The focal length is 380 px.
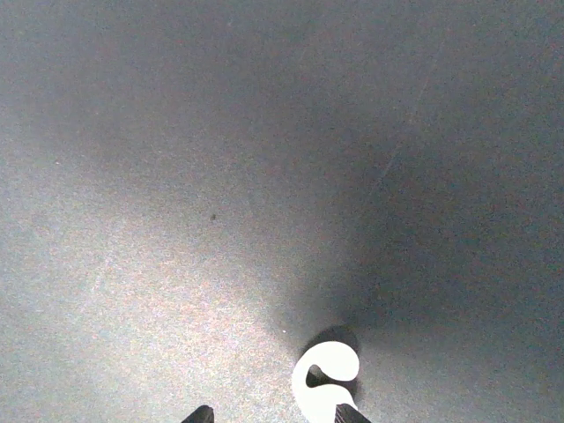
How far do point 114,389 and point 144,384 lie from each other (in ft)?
0.05

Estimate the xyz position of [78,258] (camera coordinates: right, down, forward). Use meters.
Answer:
(-0.089, 0.021, 0.163)

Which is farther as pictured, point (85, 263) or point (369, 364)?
point (85, 263)

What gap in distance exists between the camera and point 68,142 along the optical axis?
16.5 cm

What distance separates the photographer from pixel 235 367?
14.8 cm

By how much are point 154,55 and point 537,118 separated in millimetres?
145

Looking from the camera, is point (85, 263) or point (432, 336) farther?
point (85, 263)

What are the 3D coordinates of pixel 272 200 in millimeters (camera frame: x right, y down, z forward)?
(-4, -4, 146)

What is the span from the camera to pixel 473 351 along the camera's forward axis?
0.13m

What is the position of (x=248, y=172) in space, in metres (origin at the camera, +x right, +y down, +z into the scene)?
(-0.013, -0.015, 0.148)

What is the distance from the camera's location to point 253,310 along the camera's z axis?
147mm

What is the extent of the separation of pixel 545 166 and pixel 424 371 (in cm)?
8.0

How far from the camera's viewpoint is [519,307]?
0.424ft

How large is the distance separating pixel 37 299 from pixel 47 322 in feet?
0.04

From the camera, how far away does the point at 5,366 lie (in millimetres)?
169

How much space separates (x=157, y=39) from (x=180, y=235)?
0.08 meters

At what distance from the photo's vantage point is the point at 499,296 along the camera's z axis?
0.13 meters

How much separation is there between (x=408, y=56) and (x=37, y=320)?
190 millimetres

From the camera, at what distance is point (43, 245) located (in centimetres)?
16.7

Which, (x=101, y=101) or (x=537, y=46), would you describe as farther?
(x=101, y=101)

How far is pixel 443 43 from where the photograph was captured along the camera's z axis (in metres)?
0.14
